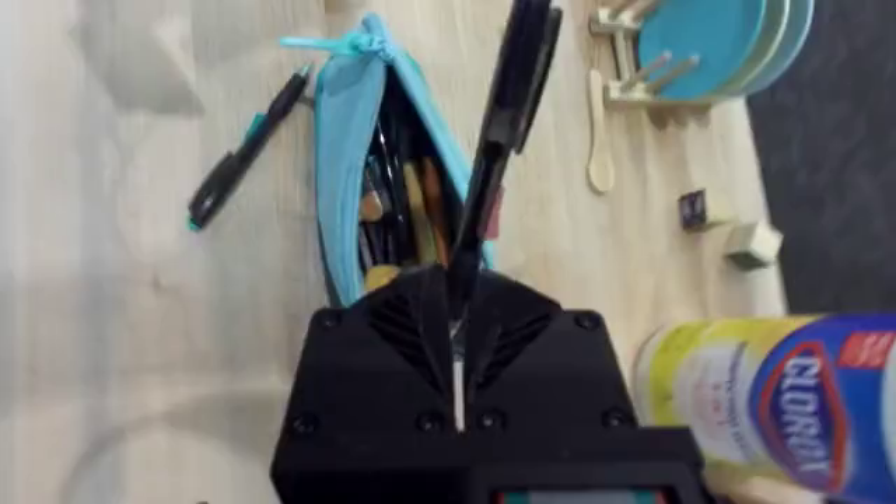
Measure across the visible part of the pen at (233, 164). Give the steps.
Physical size ≈ 13.7 cm
Opposite edges: (191, 224), (304, 66)
Size in pixels = √((304 - 191)² + (224 - 66)²) = 194 px
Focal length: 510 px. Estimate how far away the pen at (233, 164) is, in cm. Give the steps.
Distance from the camera = focal length · physical size / size in pixels = 510 · 13.7 / 194 = 36.0 cm
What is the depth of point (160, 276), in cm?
32.1
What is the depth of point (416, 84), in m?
0.294
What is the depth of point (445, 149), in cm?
30.1
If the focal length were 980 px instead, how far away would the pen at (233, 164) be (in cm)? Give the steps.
Distance from the camera = focal length · physical size / size in pixels = 980 · 13.7 / 194 = 69.2 cm
